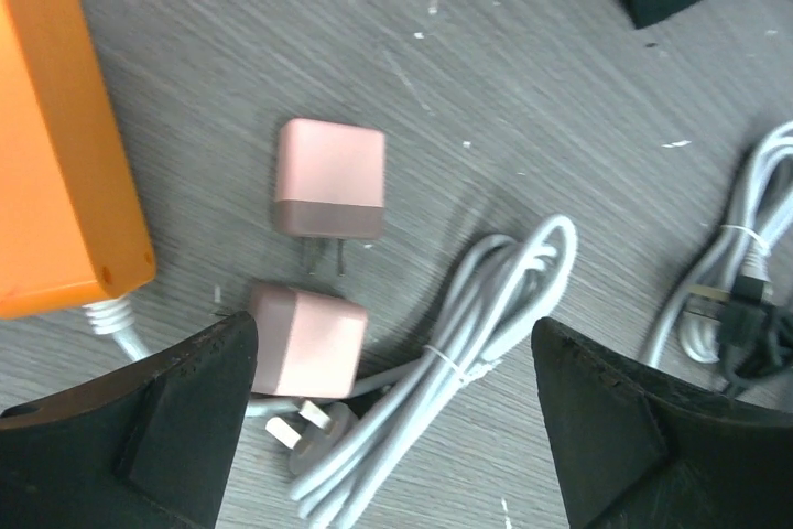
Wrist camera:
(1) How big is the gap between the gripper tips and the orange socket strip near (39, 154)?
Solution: 10.4 cm
